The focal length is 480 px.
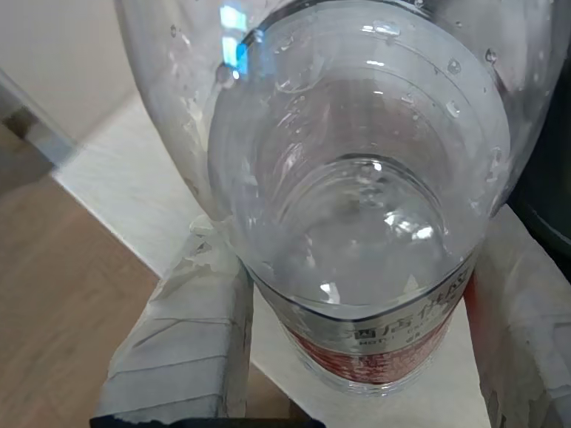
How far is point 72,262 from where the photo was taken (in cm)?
131.9

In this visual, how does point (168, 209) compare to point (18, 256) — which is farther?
point (18, 256)

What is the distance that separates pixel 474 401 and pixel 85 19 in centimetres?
143.3

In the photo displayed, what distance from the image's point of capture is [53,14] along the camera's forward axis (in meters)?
1.279

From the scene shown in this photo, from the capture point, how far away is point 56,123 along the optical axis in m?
1.456

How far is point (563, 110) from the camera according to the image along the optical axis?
0.195m

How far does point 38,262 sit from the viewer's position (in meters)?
1.349

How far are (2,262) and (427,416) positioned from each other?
1424 millimetres

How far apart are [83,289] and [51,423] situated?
0.325 m

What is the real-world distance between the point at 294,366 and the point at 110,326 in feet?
3.416

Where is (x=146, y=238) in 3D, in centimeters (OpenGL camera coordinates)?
(-9.0, -1.6, -31.7)

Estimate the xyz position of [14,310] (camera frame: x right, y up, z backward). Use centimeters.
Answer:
(-72.0, -25.8, -130.1)

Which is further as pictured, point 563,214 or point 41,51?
point 41,51

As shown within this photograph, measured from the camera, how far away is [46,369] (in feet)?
3.949

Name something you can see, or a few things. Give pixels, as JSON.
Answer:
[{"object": "bottle", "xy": [356, 194]}]

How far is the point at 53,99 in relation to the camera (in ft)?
4.618

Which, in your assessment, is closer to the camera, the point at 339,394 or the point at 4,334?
the point at 339,394

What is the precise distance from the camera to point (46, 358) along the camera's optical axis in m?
1.218
